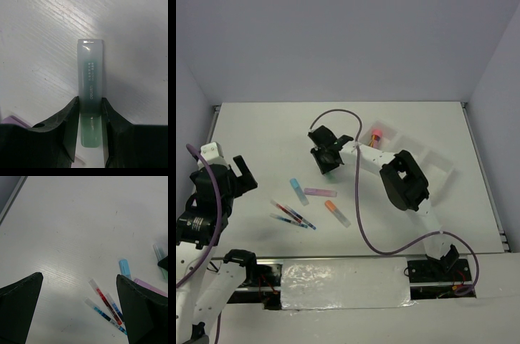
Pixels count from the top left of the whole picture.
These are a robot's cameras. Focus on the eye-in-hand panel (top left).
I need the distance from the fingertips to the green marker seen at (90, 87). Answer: The Euclidean distance from the gripper fingertips to the green marker seen at (90, 87) is 1.8 cm.
